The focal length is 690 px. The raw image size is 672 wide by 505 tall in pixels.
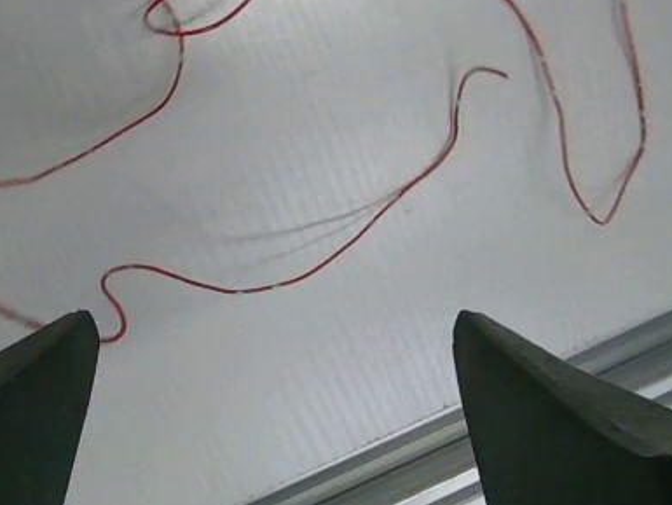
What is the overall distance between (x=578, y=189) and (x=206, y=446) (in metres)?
0.200

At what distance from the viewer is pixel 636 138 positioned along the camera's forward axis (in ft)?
1.005

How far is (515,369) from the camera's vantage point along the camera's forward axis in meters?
0.115

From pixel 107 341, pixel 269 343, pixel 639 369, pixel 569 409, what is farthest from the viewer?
pixel 639 369

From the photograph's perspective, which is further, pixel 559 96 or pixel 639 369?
pixel 639 369

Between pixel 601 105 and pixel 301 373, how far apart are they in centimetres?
17.1

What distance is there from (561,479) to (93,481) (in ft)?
0.831

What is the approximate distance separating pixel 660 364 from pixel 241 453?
21.4cm

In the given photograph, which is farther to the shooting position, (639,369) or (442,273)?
(639,369)

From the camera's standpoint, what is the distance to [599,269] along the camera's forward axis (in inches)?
12.90

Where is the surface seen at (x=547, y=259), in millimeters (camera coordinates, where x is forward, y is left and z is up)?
(318, -94, -3)

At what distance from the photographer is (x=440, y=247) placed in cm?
30.0

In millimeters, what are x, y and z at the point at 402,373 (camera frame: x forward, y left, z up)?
(319, -29, -56)

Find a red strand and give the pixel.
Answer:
(241, 290)

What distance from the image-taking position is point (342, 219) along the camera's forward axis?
0.283 meters

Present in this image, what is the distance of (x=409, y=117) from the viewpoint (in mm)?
276

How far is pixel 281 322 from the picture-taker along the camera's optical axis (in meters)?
0.293

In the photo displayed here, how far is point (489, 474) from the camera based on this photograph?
0.426ft
